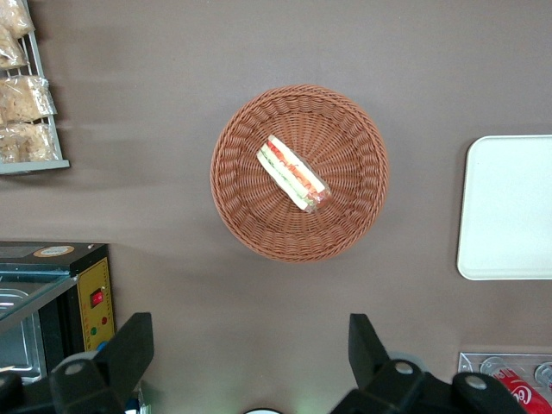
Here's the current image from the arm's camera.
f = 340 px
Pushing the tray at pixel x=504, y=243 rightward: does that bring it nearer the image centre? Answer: No
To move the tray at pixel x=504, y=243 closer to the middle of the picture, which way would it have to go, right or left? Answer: Left
